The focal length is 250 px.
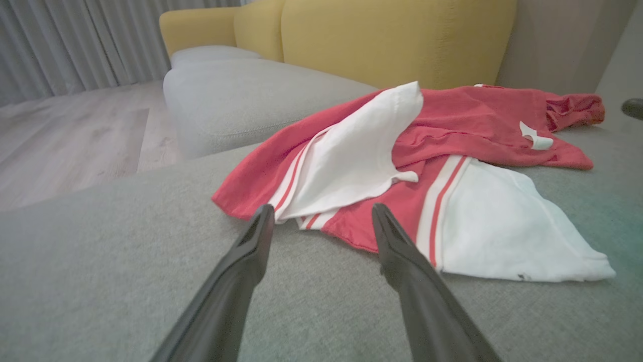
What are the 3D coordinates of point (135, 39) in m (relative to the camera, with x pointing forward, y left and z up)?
(2.535, 2.002, 1.634)

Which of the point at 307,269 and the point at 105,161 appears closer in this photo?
the point at 307,269

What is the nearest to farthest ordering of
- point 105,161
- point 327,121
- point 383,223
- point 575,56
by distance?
point 383,223 → point 327,121 → point 575,56 → point 105,161

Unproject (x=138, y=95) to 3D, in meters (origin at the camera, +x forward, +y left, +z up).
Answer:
(2.181, 1.666, 0.881)

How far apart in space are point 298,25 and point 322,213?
1.302 m

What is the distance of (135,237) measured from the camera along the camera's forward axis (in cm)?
18.2

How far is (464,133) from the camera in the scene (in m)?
0.229

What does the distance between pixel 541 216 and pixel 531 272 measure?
5.6 cm

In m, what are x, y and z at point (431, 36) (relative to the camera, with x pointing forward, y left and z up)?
(0.602, -0.275, 0.389)

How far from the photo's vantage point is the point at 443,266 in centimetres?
15.1

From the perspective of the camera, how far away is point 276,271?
154 mm

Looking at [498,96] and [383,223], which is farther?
[498,96]

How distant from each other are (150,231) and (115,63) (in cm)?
346.0

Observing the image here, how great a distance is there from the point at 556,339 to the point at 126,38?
365.6 cm

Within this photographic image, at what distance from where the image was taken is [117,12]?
2.358m

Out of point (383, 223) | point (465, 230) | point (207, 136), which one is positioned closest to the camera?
point (383, 223)

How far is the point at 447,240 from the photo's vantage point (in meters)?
0.167

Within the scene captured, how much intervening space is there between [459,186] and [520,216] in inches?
1.86

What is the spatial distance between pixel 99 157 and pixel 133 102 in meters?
1.095

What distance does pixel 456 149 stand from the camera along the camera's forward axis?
0.226m

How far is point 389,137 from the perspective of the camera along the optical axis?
0.205 m

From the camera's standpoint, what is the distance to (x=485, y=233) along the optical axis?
0.169m

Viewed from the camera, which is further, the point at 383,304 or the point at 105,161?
the point at 105,161
